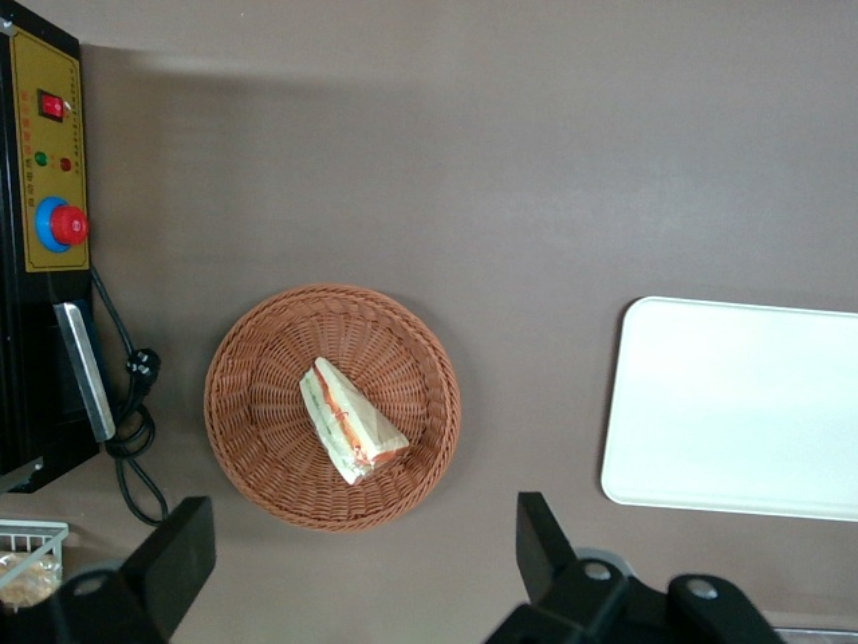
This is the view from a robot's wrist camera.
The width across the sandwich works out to 6.8 centimetres.
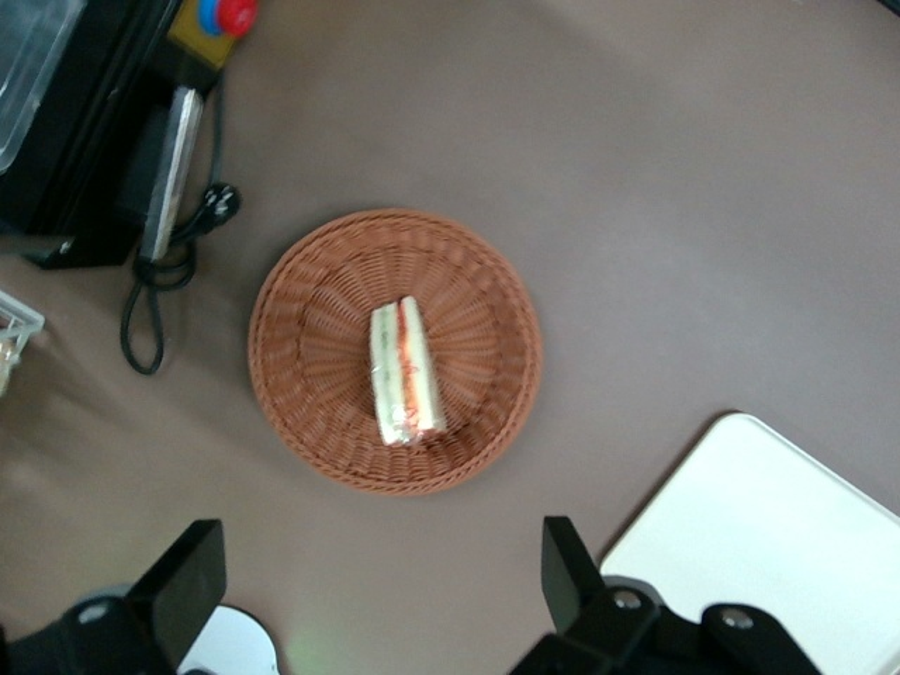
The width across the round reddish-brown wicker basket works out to 29.1 centimetres.
